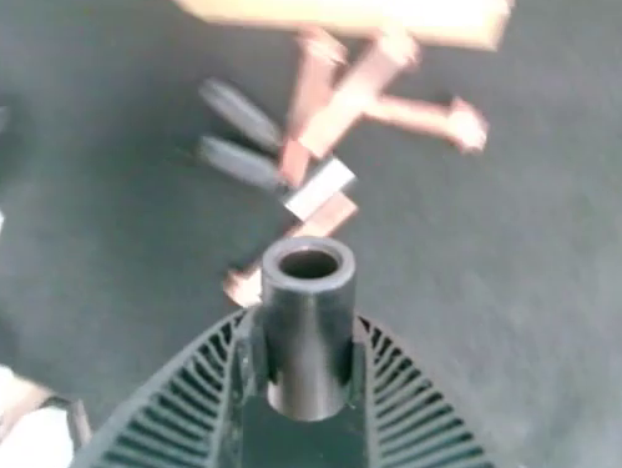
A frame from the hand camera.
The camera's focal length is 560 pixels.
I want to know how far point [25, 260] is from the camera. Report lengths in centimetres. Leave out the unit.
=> 31.2
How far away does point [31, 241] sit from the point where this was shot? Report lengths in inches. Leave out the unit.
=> 12.3
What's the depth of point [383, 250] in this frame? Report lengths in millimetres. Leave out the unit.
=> 282
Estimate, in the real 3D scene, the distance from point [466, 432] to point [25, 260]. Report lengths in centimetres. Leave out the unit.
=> 28.6
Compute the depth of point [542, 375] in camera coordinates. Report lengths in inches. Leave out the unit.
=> 10.3
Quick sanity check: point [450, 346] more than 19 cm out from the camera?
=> Yes.
